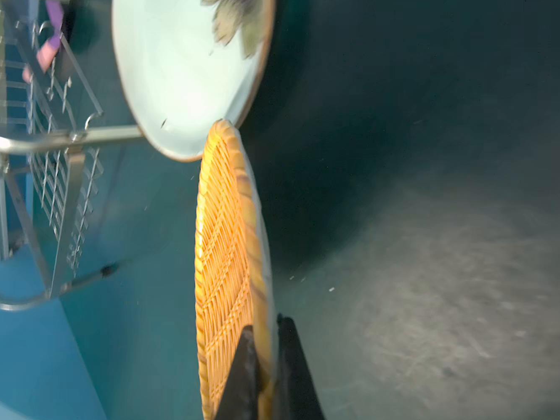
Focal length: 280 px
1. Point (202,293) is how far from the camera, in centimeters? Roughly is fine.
That's 20cm.
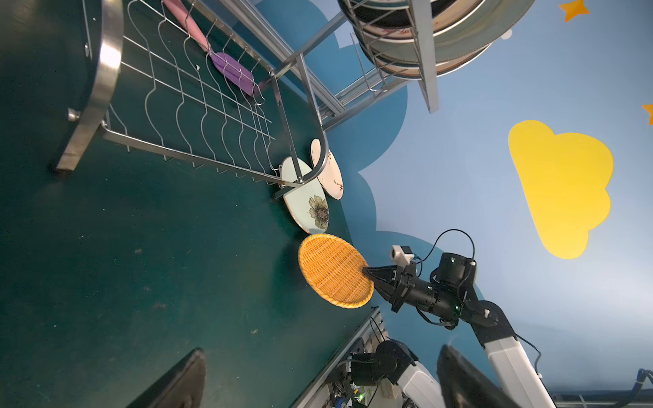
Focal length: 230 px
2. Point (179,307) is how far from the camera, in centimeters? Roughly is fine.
That's 27cm.
